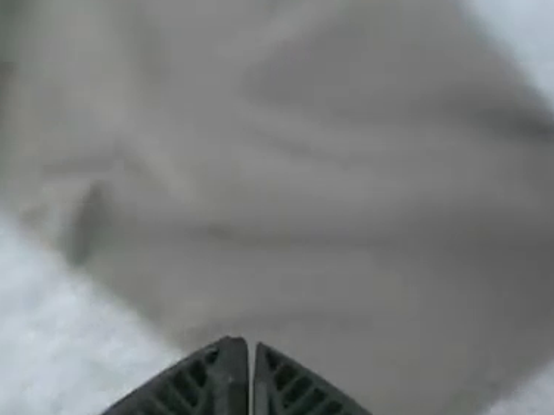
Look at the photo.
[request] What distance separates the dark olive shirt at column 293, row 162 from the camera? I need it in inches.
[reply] About 8.8 inches.
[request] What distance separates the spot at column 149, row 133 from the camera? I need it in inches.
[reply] About 8.6 inches.
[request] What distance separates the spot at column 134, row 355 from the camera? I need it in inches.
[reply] About 9.5 inches.
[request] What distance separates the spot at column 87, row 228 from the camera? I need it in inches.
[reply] About 8.9 inches.
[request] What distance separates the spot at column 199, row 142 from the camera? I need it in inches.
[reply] About 8.6 inches.
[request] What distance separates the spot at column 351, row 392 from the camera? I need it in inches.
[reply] About 9.8 inches.
